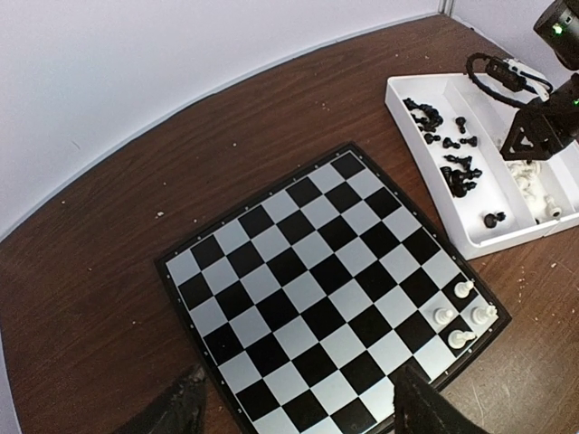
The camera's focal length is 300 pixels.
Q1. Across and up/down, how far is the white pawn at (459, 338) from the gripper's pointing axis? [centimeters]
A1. right 14.0 centimeters, down 9.9 centimeters

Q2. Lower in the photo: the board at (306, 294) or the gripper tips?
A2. the gripper tips

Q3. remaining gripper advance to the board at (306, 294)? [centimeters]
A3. 17.3 centimeters

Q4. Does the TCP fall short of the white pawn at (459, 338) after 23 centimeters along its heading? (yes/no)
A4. no

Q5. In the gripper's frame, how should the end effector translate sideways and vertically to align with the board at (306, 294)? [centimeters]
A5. right 0.5 centimeters, down 9.3 centimeters

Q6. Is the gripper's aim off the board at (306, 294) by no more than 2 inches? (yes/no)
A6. no

